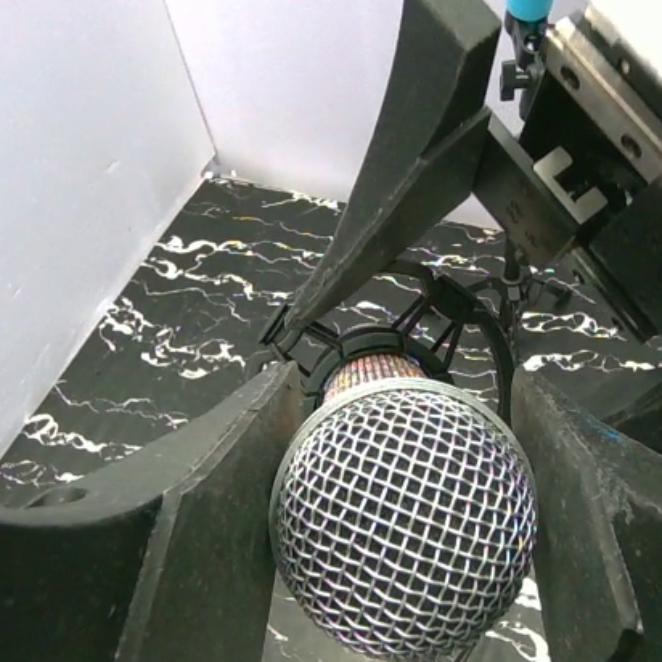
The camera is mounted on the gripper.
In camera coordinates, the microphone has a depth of ten centimetres.
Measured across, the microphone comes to five centimetres.
